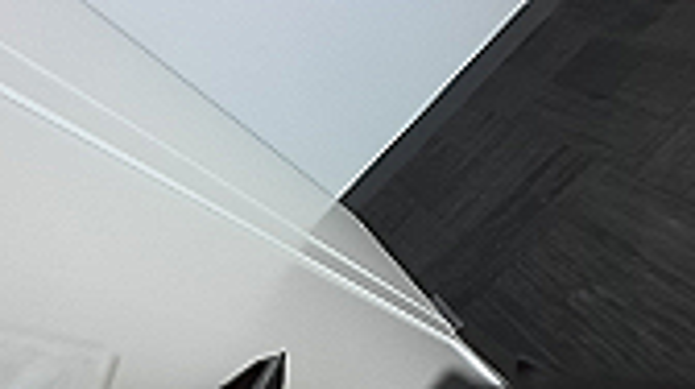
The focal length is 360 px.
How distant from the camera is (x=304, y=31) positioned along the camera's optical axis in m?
1.007

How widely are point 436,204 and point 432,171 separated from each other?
13.0 centimetres

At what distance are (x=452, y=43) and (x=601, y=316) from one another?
0.885 meters

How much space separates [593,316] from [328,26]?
967 mm

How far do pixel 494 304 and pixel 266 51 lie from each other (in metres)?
0.889

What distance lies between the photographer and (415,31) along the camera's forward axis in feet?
3.665

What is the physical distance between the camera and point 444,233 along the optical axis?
1046 mm

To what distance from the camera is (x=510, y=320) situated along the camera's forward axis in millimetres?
844

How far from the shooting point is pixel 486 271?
928 mm

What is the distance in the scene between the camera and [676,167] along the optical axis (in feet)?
2.614

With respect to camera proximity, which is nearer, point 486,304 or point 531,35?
point 486,304

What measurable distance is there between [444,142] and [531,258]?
0.482 meters

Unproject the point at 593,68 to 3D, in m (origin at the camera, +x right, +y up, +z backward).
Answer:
(0.736, 0.373, -1.031)

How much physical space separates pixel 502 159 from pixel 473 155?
0.091 meters

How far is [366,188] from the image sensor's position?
1.268 m

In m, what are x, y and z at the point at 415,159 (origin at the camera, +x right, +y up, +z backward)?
(0.269, 0.132, -1.242)

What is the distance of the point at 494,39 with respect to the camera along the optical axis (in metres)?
1.203

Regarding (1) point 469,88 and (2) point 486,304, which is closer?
(2) point 486,304

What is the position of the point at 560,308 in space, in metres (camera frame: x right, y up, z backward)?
(0.495, -0.245, -0.798)

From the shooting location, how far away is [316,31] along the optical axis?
1.020m
